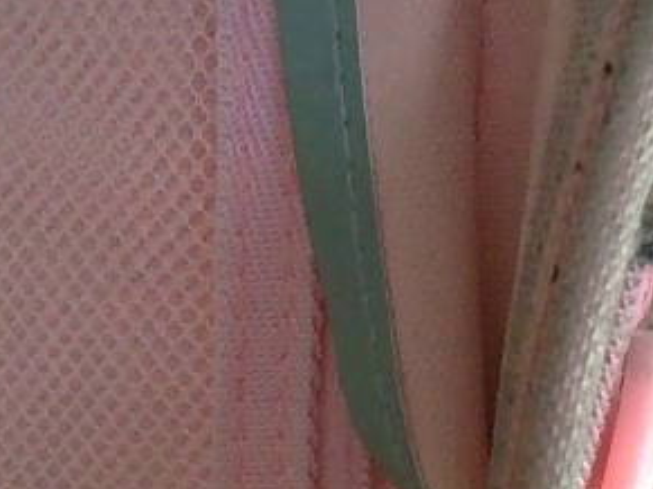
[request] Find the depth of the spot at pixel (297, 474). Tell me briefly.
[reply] The camera is separated from the spot at pixel (297, 474) by 4.0 inches.
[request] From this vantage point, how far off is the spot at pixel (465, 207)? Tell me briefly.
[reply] The spot at pixel (465, 207) has a depth from the camera of 3.7 inches.
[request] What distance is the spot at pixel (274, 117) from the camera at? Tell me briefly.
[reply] The camera sees the spot at pixel (274, 117) at a depth of 4.0 inches.
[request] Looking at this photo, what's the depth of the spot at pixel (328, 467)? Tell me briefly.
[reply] Seen from the camera, the spot at pixel (328, 467) lies at a depth of 3.9 inches.
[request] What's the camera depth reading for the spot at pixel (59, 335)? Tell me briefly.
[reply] The z-distance from the camera to the spot at pixel (59, 335) is 4.3 inches.
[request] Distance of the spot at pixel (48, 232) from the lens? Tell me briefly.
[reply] The depth of the spot at pixel (48, 232) is 4.3 inches.
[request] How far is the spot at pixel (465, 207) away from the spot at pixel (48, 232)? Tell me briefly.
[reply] The distance from the spot at pixel (465, 207) to the spot at pixel (48, 232) is 1.9 inches.
